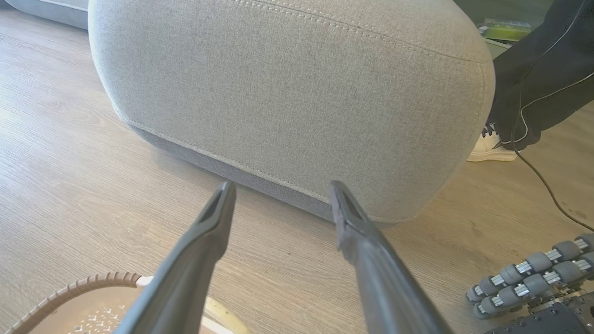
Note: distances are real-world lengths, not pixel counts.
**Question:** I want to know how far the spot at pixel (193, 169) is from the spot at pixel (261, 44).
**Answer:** The spot at pixel (261, 44) lies at a distance from the spot at pixel (193, 169) of about 33.4 cm.

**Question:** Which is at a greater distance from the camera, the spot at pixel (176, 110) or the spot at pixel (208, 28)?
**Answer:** Of the spot at pixel (176, 110) and the spot at pixel (208, 28), the one with the larger depth is the spot at pixel (176, 110).

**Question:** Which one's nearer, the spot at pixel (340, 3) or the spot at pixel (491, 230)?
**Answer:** Comparing how far the spot at pixel (340, 3) and the spot at pixel (491, 230) are from the camera, the nearer is the spot at pixel (340, 3).

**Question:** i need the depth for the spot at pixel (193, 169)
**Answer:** The distance between the lens and the spot at pixel (193, 169) is 50.3 cm.

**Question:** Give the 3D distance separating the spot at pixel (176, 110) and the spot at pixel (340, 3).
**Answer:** The direct distance between the spot at pixel (176, 110) and the spot at pixel (340, 3) works out to 26.0 cm.

